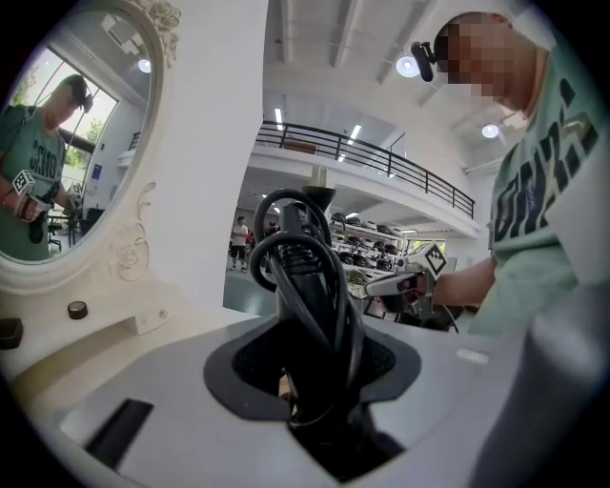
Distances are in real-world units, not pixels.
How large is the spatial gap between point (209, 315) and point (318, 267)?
1.854ft

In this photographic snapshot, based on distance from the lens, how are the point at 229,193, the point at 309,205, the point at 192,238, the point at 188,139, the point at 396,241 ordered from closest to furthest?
the point at 309,205 < the point at 188,139 < the point at 192,238 < the point at 229,193 < the point at 396,241

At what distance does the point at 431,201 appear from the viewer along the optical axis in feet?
9.555

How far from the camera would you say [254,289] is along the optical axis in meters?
2.825

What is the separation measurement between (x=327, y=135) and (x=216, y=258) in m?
3.722

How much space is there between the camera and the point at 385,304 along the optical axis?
28.0cm

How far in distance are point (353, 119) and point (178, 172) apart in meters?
5.178

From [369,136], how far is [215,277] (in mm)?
5690

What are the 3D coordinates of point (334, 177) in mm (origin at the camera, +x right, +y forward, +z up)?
(568, 2814, 1359)

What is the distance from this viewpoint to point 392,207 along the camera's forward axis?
3326mm

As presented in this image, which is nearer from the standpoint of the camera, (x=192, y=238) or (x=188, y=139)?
(x=188, y=139)

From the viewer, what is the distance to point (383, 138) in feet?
12.778

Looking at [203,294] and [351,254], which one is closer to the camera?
[203,294]

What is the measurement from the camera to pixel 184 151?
37.9 cm

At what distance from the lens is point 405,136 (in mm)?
3289

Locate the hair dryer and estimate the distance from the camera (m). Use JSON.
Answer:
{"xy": [305, 277], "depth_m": 0.091}

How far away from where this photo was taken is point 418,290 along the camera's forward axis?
0.829 ft

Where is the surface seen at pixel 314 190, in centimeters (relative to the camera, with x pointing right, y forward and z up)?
(0.6, 10.4, 4.0)
